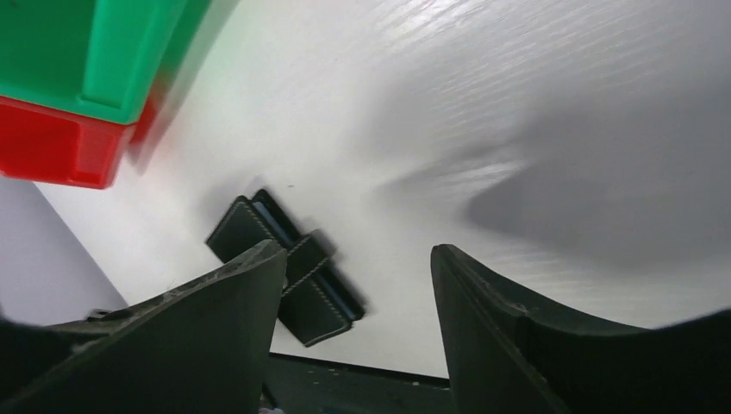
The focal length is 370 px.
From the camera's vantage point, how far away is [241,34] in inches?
7.09

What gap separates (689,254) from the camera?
120 millimetres

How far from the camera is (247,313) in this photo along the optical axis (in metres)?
0.104

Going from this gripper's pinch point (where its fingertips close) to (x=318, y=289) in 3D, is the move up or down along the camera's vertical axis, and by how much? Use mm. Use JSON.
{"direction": "down", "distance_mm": 32}

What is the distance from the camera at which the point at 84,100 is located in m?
0.203

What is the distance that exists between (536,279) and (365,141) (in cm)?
9.5

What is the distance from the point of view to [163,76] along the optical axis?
23.5cm

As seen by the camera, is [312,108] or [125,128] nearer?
[312,108]

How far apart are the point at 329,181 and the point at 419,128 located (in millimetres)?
64

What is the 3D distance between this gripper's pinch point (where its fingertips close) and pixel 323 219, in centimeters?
7.0

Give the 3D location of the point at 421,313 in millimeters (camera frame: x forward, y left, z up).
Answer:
(209, -33, -61)

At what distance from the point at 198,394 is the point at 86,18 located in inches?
9.71

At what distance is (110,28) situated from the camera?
164 millimetres

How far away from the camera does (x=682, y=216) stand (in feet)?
0.379

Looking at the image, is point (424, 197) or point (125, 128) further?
point (125, 128)

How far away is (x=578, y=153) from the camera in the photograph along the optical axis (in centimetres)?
12.3

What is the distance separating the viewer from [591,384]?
53 mm

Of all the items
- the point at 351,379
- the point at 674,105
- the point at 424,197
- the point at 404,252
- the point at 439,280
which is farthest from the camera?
the point at 351,379

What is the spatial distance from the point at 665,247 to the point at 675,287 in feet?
0.054

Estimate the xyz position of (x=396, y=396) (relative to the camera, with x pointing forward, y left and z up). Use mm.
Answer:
(270, -25, -140)

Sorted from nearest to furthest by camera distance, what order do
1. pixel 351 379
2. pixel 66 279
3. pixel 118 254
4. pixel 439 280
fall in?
1. pixel 439 280
2. pixel 351 379
3. pixel 118 254
4. pixel 66 279

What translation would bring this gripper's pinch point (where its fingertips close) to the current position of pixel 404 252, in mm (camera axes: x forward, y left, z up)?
(43, -24, -6)

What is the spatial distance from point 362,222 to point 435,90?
84mm

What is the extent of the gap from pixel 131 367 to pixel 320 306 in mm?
180

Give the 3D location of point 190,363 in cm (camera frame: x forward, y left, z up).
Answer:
(7.0, 3.3, -3.0)

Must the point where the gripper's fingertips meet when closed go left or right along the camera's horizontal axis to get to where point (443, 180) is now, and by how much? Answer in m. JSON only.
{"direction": "right", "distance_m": 0.037}
